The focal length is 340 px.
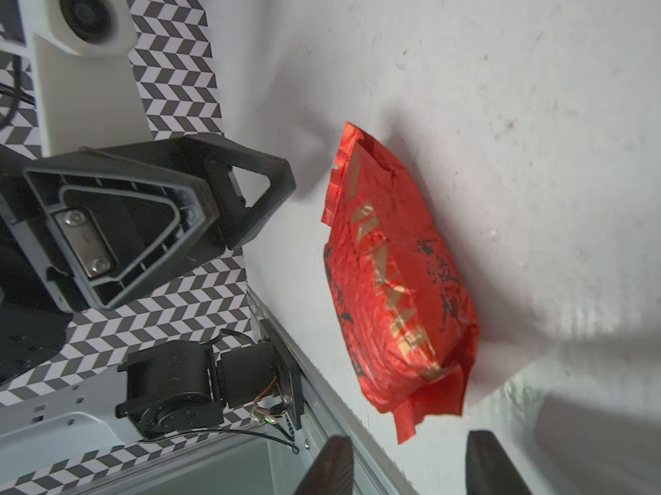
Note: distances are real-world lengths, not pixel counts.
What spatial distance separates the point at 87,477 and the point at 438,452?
74.4cm

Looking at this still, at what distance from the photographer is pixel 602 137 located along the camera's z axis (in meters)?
0.06

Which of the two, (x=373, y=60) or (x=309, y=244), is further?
(x=309, y=244)

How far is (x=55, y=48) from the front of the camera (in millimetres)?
178

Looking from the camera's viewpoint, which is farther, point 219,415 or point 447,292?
point 219,415

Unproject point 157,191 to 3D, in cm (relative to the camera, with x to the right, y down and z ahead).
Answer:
(-7.3, -2.3, 16.1)

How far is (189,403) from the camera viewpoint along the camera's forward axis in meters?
0.37

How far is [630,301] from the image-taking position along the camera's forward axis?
0.06 meters

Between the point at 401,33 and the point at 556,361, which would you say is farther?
the point at 401,33

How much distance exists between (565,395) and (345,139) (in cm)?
9.4

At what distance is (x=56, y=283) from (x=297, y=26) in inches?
6.68

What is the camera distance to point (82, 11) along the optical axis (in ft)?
0.59

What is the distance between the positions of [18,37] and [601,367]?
25.2cm

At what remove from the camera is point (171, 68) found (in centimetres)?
64.3

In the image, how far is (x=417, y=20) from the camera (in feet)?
0.32

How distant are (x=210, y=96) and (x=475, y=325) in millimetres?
693

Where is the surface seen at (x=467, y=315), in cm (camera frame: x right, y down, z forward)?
(3.8, 1.7, 8.8)

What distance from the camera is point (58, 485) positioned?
63.3 cm

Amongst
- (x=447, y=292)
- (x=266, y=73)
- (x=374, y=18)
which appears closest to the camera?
(x=447, y=292)

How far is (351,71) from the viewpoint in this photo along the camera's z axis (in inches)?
5.47

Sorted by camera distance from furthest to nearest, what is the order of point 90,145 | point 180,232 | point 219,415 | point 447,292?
1. point 219,415
2. point 90,145
3. point 180,232
4. point 447,292

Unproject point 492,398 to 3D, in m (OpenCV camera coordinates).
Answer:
(0.049, 0.042, 0.095)

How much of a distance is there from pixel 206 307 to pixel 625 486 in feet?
2.23
